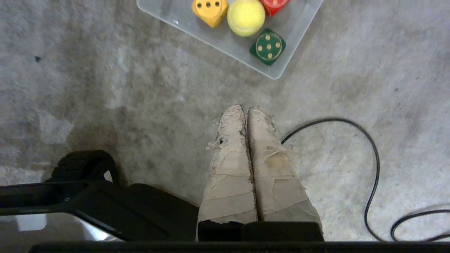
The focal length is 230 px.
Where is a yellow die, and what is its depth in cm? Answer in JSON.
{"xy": [213, 16], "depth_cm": 37.6}
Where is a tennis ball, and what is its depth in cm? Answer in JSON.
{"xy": [246, 15], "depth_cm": 37.0}
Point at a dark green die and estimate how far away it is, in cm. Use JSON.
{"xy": [268, 47], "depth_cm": 38.5}
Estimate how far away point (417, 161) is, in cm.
49.1
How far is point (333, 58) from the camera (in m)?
0.43
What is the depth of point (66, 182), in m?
0.34
